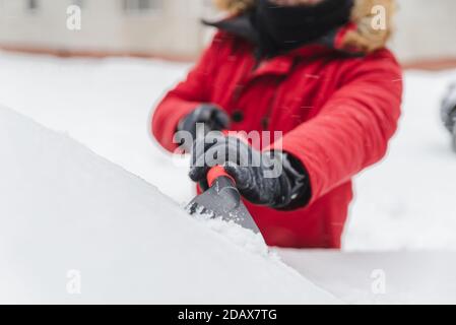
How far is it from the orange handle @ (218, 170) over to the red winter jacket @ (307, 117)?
Somewhere around 0.83m.
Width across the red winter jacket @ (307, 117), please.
It's about 0.50m across.
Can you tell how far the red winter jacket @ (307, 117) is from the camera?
Approximately 2.52m.
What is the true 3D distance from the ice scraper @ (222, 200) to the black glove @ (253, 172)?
It comes to 0.11m.
